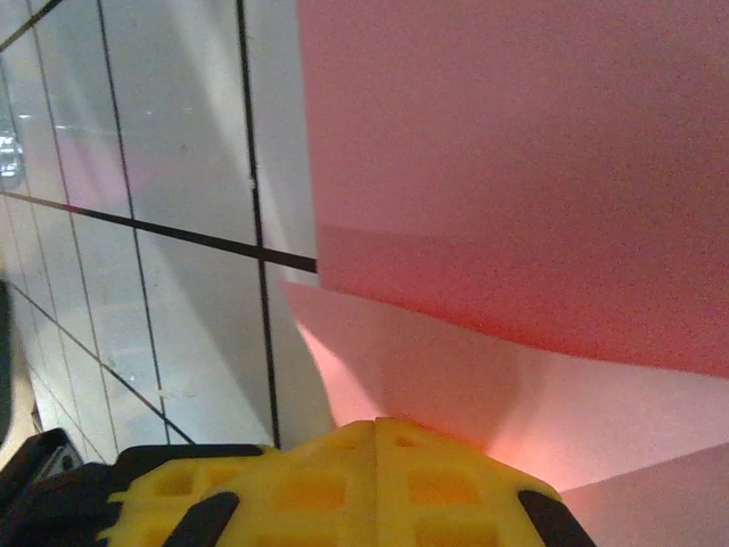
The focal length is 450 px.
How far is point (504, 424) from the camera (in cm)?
8.9
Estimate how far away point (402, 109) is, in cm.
9.0
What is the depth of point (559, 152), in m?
0.071
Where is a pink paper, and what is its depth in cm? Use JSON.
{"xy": [571, 421], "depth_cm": 7.9}
